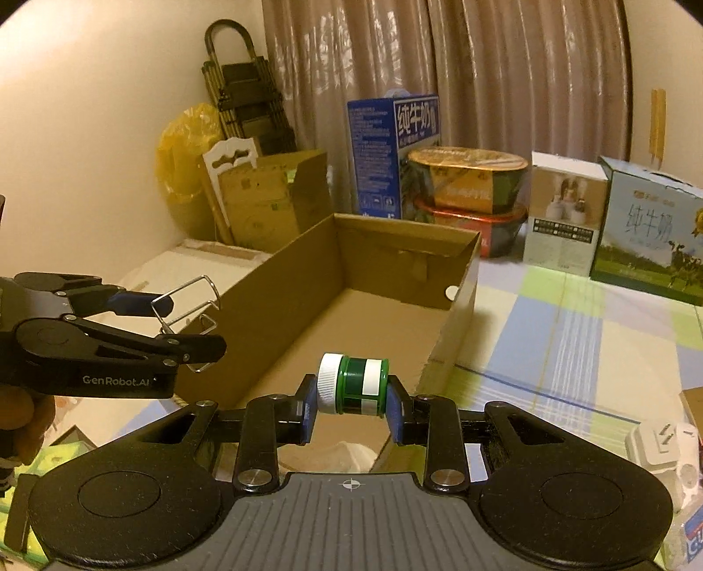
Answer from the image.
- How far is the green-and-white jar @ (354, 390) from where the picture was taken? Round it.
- 0.12 meters
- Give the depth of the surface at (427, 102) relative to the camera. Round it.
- 0.56 meters
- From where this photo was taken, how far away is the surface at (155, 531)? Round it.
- 0.04 meters
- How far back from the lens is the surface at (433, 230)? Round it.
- 0.39 meters
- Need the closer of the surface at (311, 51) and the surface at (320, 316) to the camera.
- the surface at (320, 316)
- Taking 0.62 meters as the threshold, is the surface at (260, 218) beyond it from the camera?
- yes
